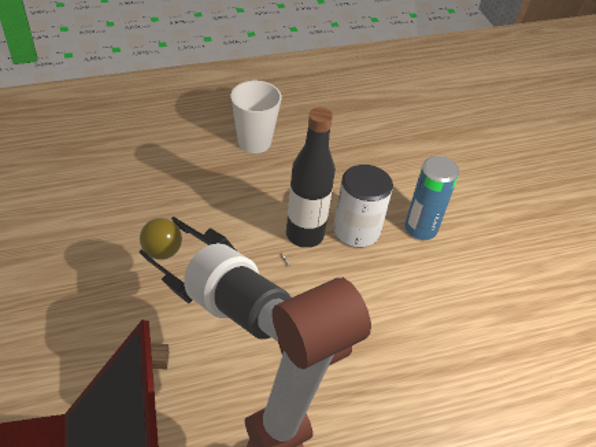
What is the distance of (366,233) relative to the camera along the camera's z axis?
0.992 meters

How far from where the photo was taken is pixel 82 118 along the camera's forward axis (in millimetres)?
1167

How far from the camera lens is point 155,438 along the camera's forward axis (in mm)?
597

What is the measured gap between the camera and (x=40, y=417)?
2.584ft

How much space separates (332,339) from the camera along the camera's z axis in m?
0.479

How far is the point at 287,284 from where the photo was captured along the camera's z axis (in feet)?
3.158

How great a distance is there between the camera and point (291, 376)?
552mm

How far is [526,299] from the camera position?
38.54 inches
